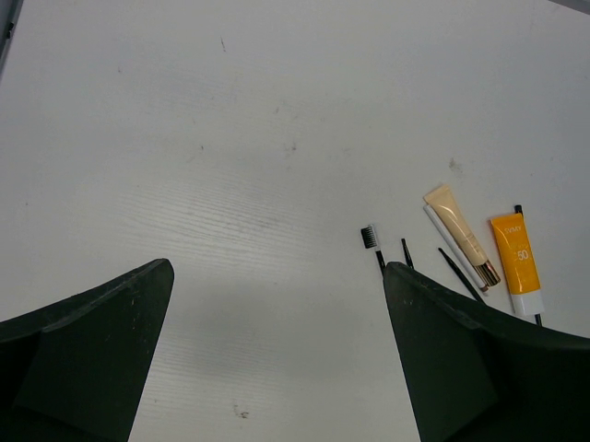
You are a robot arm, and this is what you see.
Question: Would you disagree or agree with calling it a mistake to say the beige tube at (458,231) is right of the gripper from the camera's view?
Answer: disagree

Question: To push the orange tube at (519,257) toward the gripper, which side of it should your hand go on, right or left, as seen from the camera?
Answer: right

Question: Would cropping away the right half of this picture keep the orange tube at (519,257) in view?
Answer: no

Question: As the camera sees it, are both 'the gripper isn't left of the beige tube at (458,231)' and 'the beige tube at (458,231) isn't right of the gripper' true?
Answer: no

